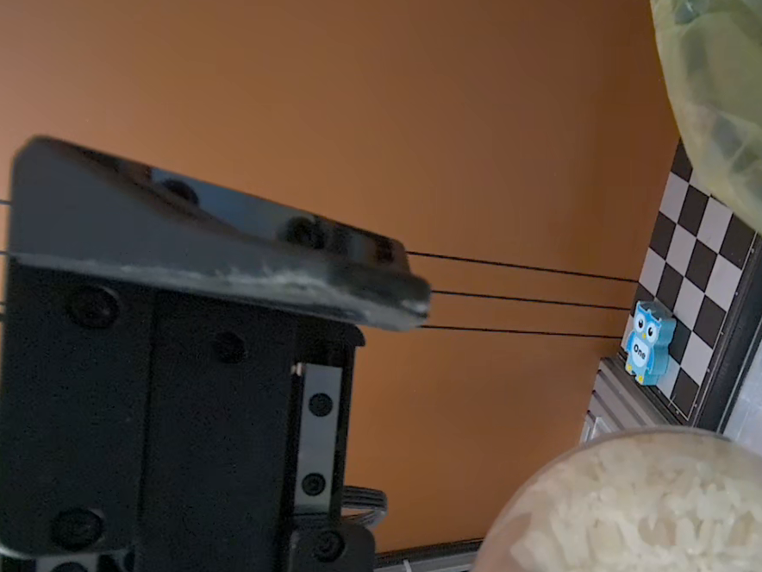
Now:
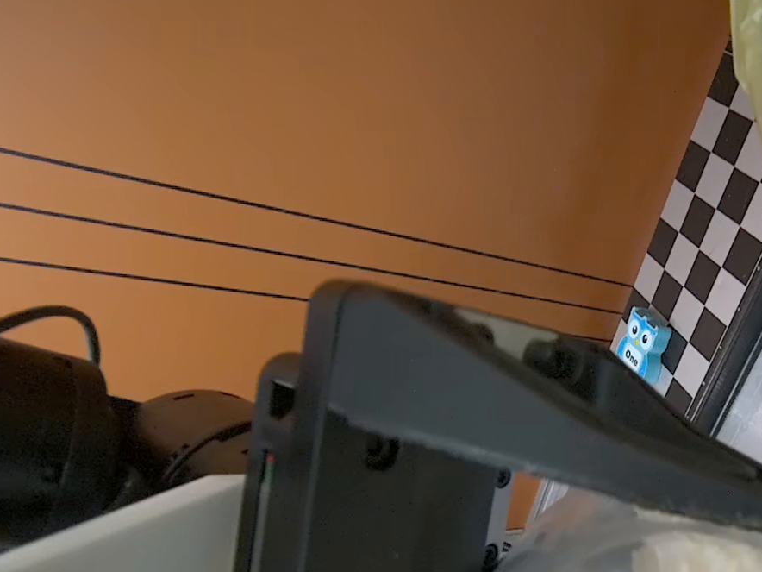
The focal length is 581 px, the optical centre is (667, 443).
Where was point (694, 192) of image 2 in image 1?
[688, 183]
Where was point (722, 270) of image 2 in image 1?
[719, 256]
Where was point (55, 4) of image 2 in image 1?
[87, 72]
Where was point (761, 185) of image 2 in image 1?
hidden
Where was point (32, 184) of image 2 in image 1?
hidden
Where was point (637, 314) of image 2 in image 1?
[642, 308]
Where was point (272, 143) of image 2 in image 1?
[287, 177]
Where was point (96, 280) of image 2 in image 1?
hidden
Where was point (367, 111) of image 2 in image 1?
[371, 138]
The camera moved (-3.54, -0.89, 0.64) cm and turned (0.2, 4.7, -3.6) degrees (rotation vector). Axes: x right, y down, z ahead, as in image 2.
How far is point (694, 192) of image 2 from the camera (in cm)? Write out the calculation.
Match in image 1: (688, 183)
Lens distortion: small, but non-square pixels can throw off triangulation
Depth ≈ 54.0 cm
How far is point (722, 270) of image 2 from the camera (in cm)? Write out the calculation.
Match in image 1: (719, 256)
Lens distortion: small, but non-square pixels can throw off triangulation
Depth ≈ 51.1 cm
